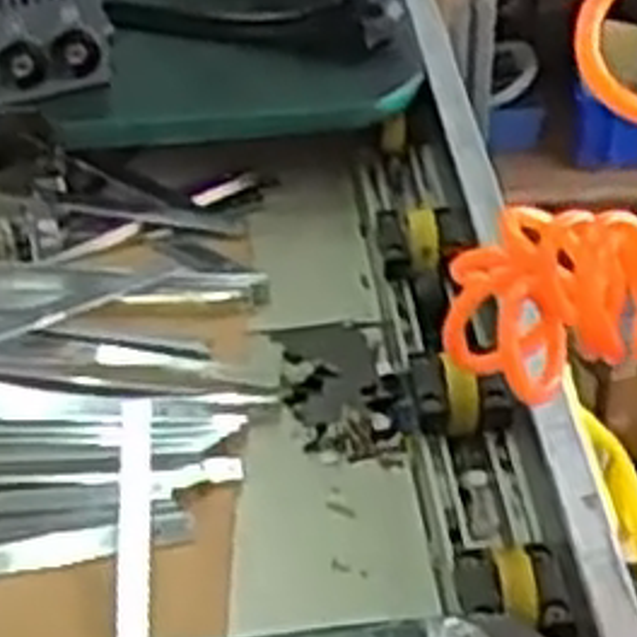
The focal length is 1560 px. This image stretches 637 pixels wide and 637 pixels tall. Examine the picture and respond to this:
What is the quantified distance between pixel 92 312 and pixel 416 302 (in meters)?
0.20

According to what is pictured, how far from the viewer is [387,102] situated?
1.04m

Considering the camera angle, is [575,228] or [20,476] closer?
[575,228]

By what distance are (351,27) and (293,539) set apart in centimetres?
38.7

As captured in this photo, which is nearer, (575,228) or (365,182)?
(575,228)

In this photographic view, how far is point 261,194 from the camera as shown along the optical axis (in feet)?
3.56

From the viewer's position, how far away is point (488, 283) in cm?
65.6

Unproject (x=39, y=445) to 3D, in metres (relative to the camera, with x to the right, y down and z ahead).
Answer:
(-0.156, 0.071, 0.875)

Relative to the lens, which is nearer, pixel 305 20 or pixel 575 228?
pixel 575 228

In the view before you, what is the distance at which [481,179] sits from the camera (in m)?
1.01

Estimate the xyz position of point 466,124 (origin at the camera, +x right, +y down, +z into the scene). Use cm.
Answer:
(10.0, -13.0, 105.2)

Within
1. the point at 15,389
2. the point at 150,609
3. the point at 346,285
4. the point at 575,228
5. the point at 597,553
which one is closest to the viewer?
the point at 575,228

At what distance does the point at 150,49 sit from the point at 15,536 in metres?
0.37

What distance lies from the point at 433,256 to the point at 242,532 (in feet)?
0.75

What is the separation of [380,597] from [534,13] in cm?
99.4

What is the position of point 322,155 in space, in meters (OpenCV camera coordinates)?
(0.002, -0.110, 1.056)

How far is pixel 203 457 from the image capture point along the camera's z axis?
883mm

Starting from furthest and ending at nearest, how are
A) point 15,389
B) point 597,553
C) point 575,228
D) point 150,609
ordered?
point 15,389 → point 150,609 → point 597,553 → point 575,228

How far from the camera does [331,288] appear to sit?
100.5 cm

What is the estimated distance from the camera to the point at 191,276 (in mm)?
1008

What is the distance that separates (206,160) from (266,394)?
0.683ft

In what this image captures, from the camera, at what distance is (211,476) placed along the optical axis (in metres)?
0.87

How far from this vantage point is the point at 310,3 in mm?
1095
